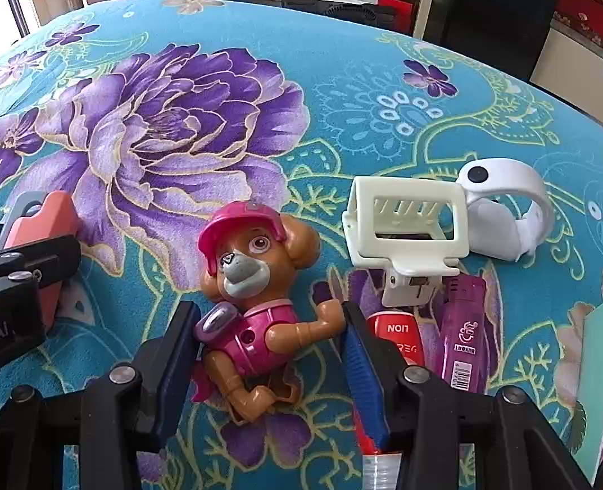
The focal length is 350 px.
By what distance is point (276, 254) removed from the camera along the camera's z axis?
116 millimetres

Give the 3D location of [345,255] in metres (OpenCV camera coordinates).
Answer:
(0.020, 0.005, 0.152)

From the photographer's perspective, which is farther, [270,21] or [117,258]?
[270,21]

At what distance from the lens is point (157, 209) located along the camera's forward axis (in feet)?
0.51

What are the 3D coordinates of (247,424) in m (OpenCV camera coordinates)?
(-0.018, 0.066, 0.112)

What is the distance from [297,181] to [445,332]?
0.10 metres

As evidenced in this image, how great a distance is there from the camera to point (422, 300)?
0.14 metres

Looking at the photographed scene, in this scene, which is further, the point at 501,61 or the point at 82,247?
the point at 501,61

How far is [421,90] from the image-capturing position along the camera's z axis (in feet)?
0.71

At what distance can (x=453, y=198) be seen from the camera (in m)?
0.14

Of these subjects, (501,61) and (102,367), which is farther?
(501,61)

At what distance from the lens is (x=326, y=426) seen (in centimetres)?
11.5

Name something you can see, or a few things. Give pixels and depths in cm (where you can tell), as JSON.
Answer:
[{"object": "white watch-like band", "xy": [508, 207]}, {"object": "red tube", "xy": [390, 336]}, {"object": "floral bedspread", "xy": [166, 128], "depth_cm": 18.6}]

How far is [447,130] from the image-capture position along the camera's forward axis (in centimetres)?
19.8

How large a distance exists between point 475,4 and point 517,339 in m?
1.11

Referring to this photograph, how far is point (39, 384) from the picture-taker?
0.10 metres

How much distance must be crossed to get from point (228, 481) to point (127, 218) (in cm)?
12.6

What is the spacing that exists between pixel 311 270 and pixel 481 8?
3.710ft
